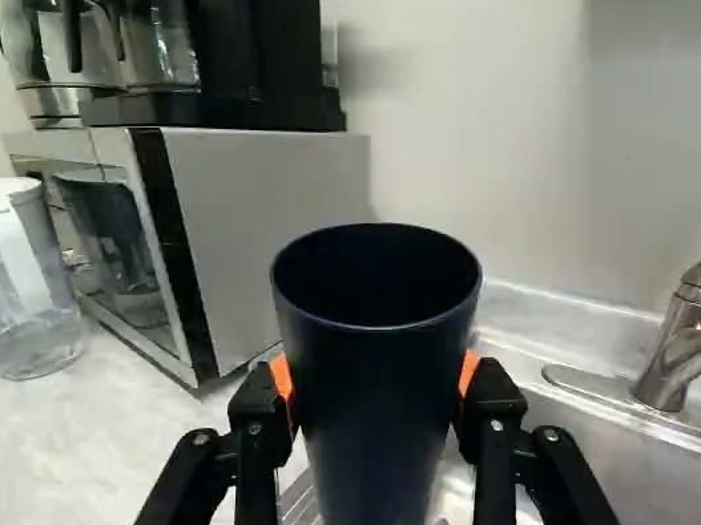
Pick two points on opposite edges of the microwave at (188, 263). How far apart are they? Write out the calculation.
True span ≈ 30.1 cm
Endpoints: (188, 128), (188, 384)
Span in pixels = 384 - 128 = 256 px
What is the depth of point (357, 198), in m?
0.571
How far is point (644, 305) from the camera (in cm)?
46.9
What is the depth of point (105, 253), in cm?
45.5
